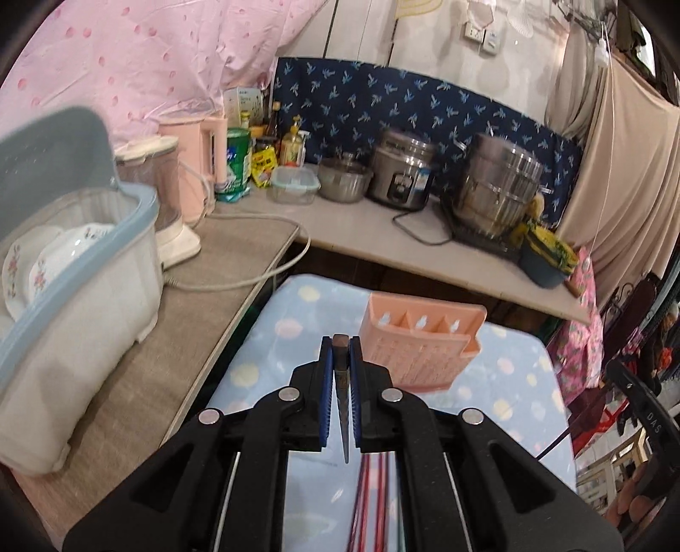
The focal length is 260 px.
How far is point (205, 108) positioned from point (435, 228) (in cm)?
86.5

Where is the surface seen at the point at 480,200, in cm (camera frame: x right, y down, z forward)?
(44.3, -23.8, 72.4)

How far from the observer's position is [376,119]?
94.8 centimetres

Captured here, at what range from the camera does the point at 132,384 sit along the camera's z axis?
0.235 metres

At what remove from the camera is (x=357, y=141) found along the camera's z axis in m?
1.038

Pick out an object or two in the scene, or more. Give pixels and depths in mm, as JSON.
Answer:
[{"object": "pink holder", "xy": [418, 340], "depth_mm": 312}]

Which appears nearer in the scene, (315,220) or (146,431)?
(146,431)

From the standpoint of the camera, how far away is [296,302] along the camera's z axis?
50.8 cm

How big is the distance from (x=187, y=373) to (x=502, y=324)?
991 millimetres

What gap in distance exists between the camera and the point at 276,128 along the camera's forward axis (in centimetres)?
91.1

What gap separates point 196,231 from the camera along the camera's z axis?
0.524m

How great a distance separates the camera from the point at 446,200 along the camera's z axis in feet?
3.311

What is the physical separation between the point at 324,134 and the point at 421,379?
1.071 metres

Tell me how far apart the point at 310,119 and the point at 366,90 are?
287mm

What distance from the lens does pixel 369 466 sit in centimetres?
28.5

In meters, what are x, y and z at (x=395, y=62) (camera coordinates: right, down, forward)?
(0.238, -0.938, 0.850)

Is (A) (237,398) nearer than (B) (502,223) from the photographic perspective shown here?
Yes

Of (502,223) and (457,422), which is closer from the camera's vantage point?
(457,422)
